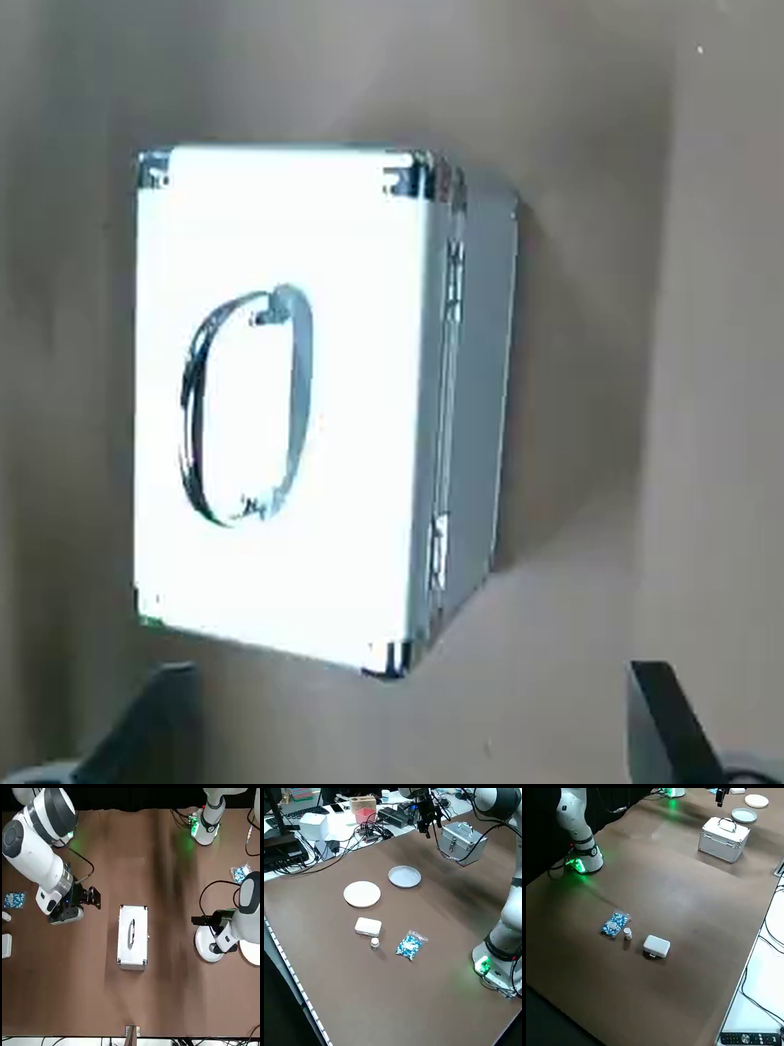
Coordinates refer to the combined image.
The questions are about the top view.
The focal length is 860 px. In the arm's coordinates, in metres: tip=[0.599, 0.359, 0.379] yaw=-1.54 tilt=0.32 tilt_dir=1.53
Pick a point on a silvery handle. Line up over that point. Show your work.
Silvery handle: at (300, 413)
Spot straight below the gripper: (653, 417)
Gap right in the image ~ -0.145 m
Gap up in the image ~ 0.018 m
Image right, in the arm's axes = (cos(yaw), sin(yaw)) = (cos(-1.54), sin(-1.54)) = (0.031, -1.000)
Image up, in the arm's axes = (-sin(yaw), cos(yaw)) = (1.000, 0.031)
Move = gap right * image right + gap up * image up = -0.145 * (0.031, -1.000) + 0.018 * (1.000, 0.031) = (0.014, 0.146) m
New position = tip + move = (0.599, 0.359) + (0.014, 0.146) = (0.613, 0.505) m
Distance to move = sqrt(0.014**2 + 0.146**2) = 0.147 m
Lined up before moving (within 0.02 m)? 0.147 >= 0.02, so no
